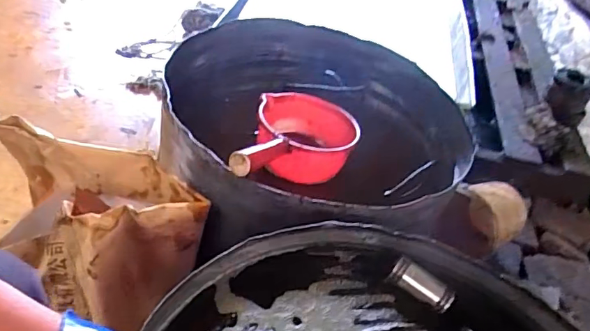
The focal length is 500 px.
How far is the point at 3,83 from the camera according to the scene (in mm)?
1206

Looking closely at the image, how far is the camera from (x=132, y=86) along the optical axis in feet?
4.080

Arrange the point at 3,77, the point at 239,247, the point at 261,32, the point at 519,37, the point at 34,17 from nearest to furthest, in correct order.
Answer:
the point at 239,247, the point at 261,32, the point at 3,77, the point at 34,17, the point at 519,37

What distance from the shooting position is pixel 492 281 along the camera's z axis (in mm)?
621

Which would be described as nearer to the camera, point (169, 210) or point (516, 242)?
point (169, 210)

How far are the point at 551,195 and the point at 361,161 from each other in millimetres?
519

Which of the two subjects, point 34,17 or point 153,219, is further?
point 34,17

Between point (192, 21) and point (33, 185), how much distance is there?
667 millimetres

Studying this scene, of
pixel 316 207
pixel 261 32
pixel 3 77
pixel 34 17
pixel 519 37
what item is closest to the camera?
pixel 316 207

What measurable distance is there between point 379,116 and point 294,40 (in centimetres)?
22.5

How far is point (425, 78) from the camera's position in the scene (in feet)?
3.501

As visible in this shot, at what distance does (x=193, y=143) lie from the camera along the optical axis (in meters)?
0.692

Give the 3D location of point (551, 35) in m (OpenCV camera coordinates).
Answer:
(0.886, -0.448, 1.770)

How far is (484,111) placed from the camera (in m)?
1.395

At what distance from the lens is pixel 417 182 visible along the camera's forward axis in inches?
32.85

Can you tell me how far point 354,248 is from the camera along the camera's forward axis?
64.7cm

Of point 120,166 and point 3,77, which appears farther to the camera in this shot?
point 3,77

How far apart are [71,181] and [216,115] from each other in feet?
0.975

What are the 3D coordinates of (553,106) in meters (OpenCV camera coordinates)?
(0.639, -0.145, 1.262)

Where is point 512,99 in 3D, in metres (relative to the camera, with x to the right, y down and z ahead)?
(0.571, -0.174, 1.338)

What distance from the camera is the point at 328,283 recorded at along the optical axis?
606 mm

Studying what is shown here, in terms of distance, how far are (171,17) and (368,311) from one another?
3.653ft

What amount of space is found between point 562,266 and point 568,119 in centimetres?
40.8
